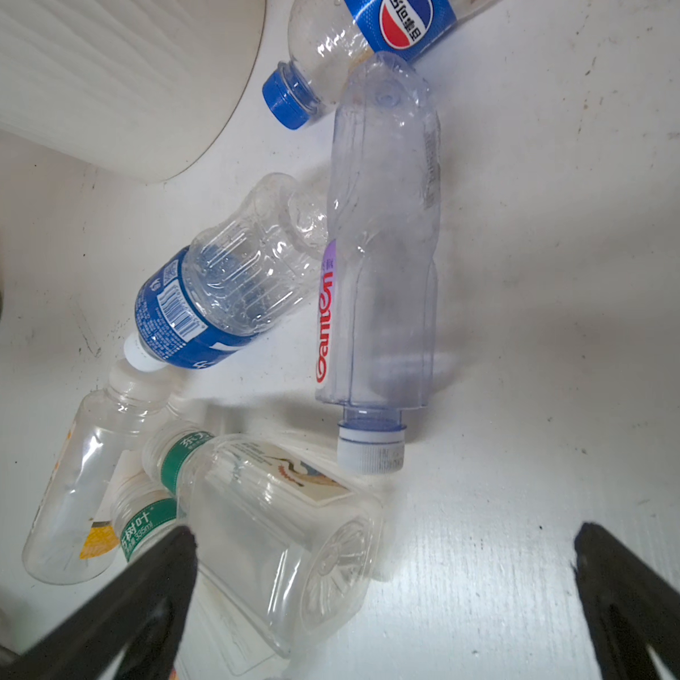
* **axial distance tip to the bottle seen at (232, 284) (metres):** 0.13
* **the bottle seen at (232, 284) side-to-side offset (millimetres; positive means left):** +79
